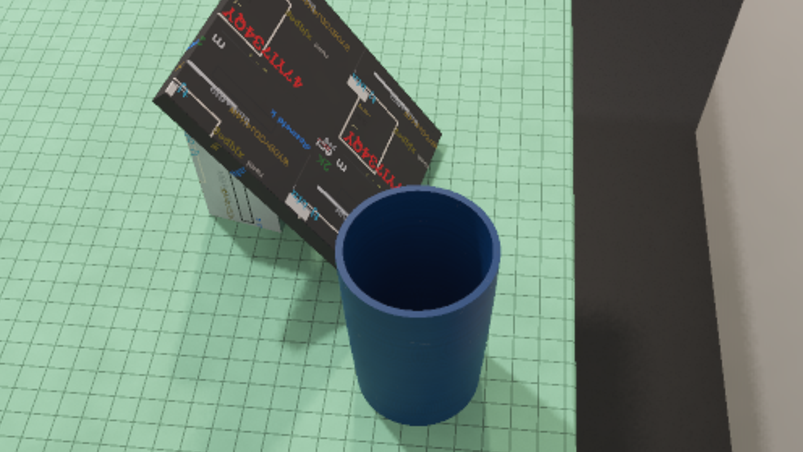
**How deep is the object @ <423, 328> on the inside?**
about 12 cm

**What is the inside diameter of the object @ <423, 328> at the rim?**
about 7 cm

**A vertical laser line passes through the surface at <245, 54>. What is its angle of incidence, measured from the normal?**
about 50°

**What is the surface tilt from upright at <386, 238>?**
about 1°

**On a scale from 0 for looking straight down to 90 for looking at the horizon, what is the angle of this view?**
about 39°

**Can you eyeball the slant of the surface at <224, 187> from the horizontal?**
about 90°

